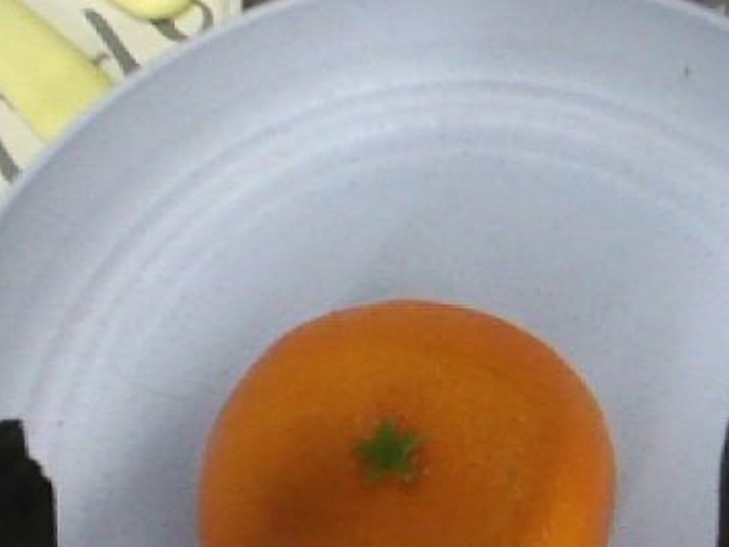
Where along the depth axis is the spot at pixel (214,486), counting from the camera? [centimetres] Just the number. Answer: 17
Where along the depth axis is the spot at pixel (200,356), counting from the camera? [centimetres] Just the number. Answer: 22
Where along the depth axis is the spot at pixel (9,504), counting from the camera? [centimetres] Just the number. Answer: 9
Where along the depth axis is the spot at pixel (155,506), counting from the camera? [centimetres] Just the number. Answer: 22
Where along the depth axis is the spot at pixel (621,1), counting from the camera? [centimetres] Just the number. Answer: 22
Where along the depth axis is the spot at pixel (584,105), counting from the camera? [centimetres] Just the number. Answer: 23
